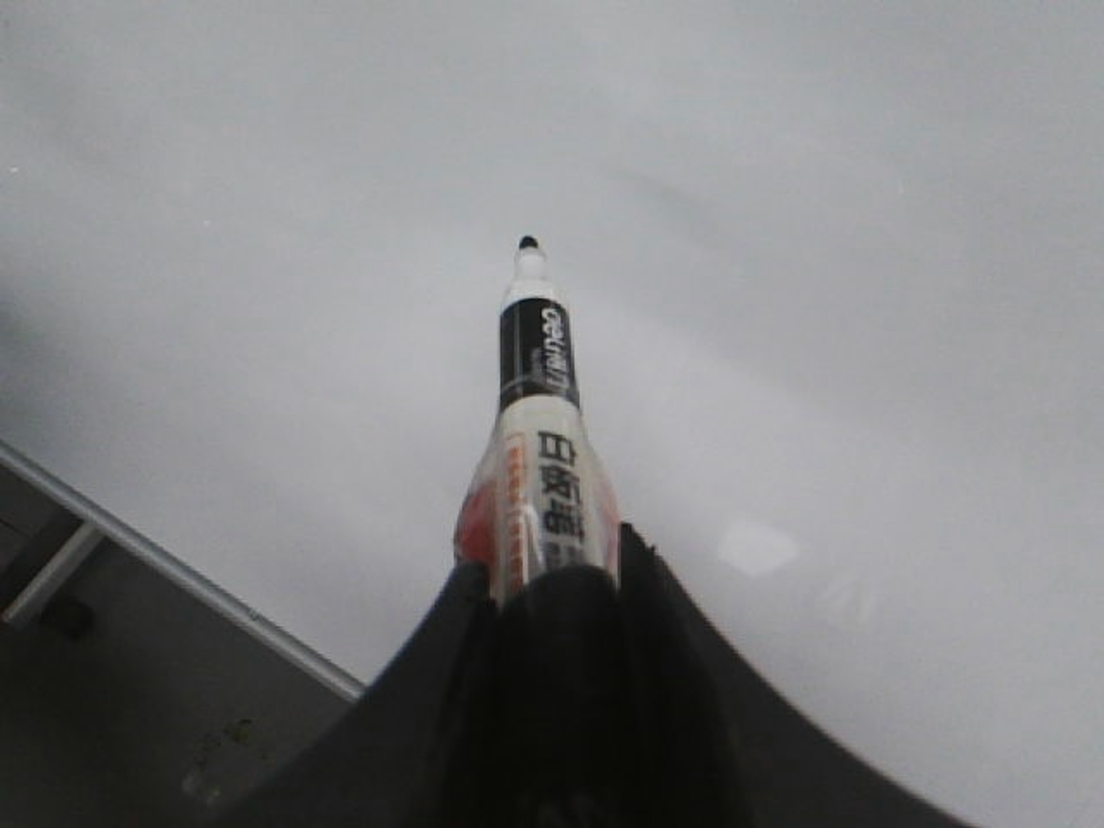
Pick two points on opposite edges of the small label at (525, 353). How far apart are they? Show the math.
Actual size: about 1.3 cm
Edge pixels: (500, 355), (571, 351)
Apparent size = sqrt((571 - 500)^2 + (355 - 351)^2) = 71 px
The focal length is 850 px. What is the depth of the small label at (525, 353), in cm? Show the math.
Depth = focal length * actual size / apparent size = 850 * 1.3 / 71 = 15.6 cm
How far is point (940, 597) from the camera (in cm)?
27.1
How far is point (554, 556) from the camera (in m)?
0.114
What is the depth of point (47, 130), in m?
0.407
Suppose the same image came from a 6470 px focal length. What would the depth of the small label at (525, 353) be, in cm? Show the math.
Depth = focal length * actual size / apparent size = 6470 * 1.3 / 71 = 118.5 cm
